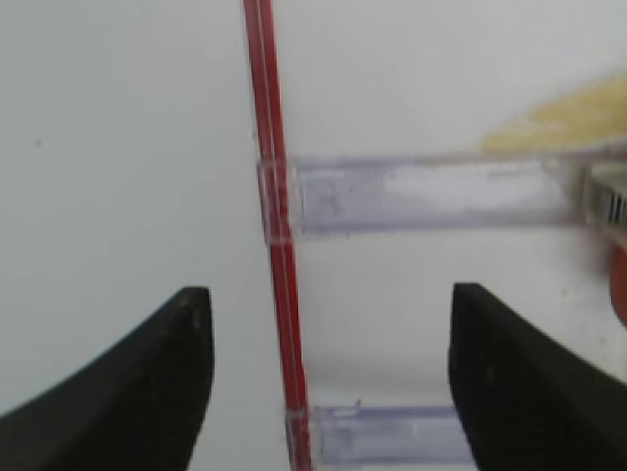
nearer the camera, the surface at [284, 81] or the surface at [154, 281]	surface at [284, 81]
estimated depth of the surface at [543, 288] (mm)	251
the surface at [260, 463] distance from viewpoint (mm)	309
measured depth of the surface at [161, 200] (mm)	247
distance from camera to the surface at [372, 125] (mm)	225
